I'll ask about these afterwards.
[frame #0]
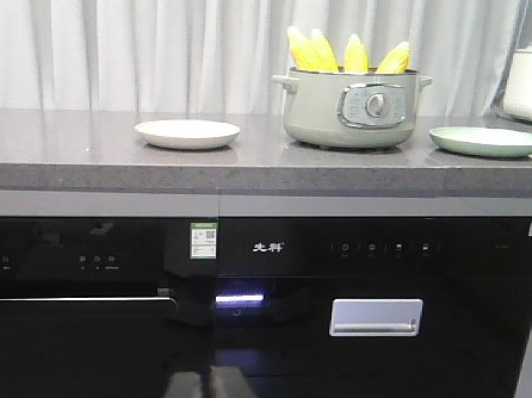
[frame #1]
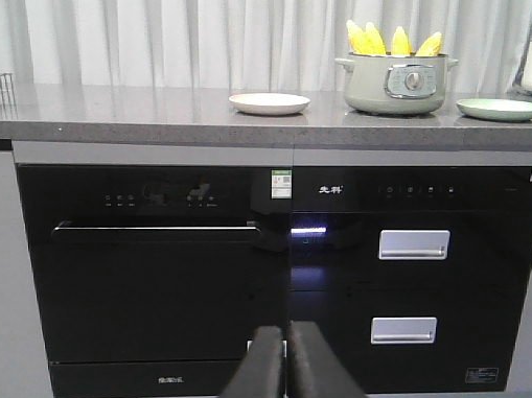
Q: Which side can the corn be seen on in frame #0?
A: right
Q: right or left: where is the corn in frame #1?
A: right
